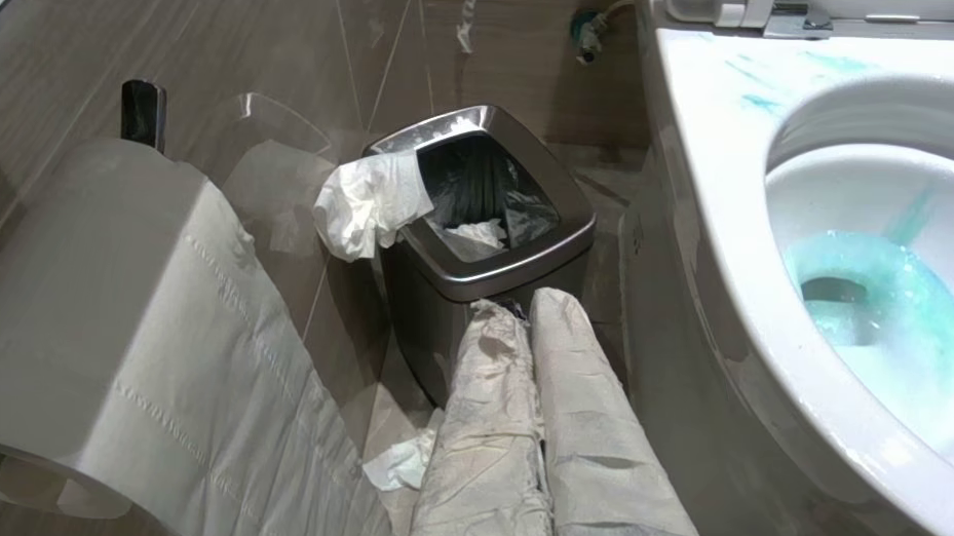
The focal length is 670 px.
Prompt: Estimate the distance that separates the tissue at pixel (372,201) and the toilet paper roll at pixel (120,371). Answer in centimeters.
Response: ~47.3 centimeters.

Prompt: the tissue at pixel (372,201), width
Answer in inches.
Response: ~4.1 inches.

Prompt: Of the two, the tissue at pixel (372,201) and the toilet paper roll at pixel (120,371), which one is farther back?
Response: The tissue.

